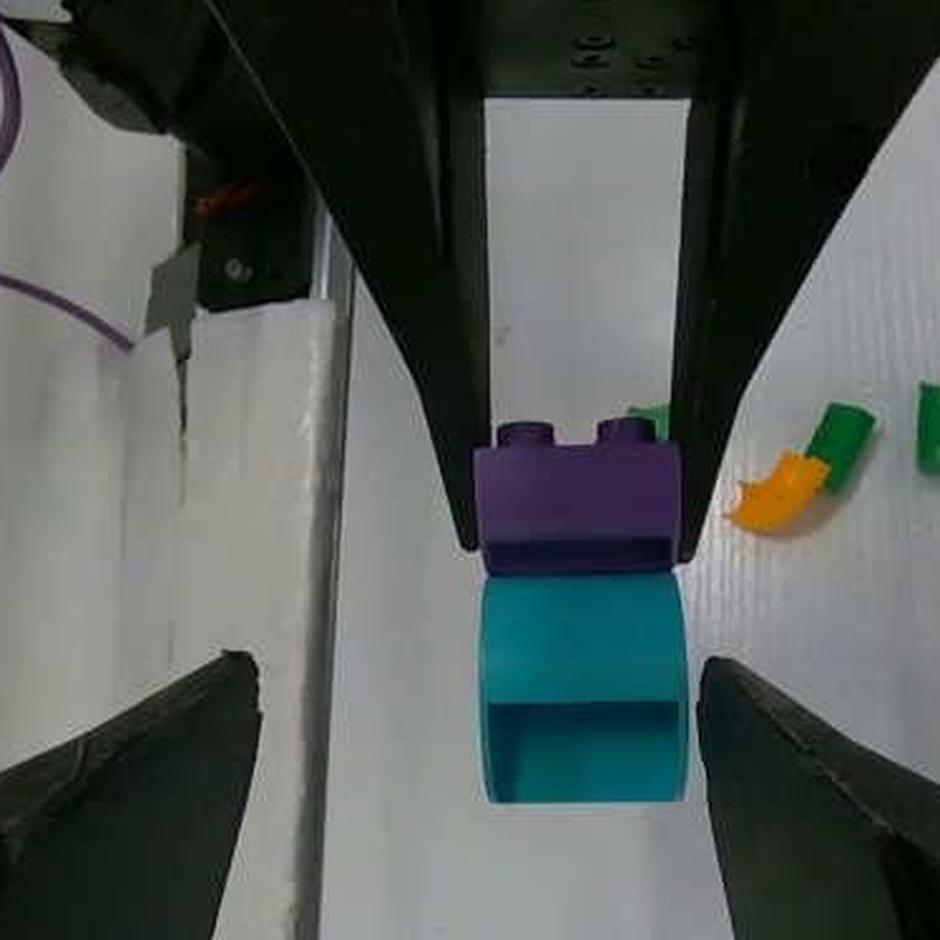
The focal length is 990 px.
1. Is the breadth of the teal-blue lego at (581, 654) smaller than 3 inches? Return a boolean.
true
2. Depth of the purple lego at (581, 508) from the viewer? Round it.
6 inches.
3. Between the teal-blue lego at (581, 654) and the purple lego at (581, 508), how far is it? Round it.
Best guess: 1 inch.
